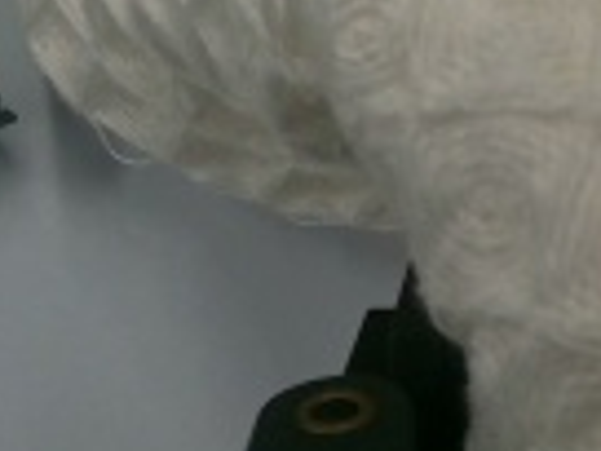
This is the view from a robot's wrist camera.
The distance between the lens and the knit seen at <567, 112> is 66 mm.
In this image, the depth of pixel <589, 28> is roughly 67 mm.
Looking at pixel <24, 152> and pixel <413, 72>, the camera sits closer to pixel <413, 72>.
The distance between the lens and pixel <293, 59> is 81 mm.
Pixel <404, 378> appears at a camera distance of 81 mm.
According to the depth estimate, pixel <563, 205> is 65 mm from the camera.
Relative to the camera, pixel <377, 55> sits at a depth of 72 mm.
